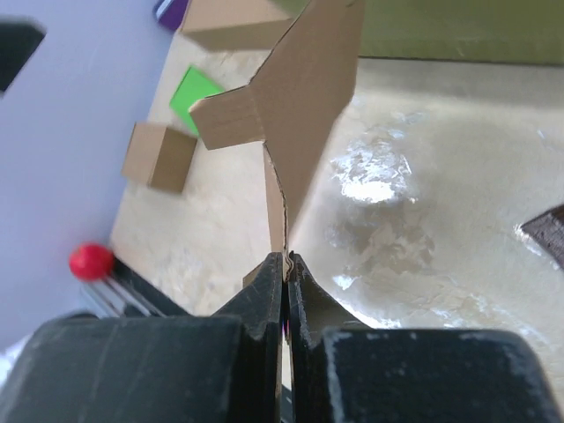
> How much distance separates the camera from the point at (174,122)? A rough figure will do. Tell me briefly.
The point at (174,122) has a depth from the camera of 65 cm.
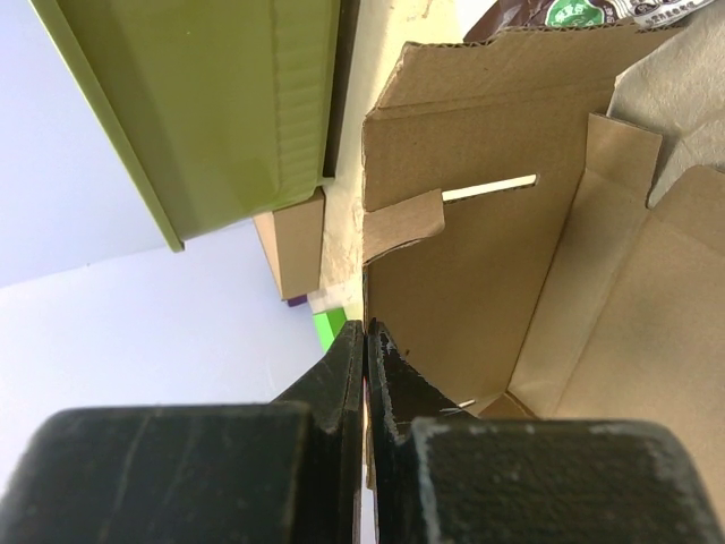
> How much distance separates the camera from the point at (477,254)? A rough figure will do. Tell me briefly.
The point at (477,254) has a depth from the camera of 16 cm.
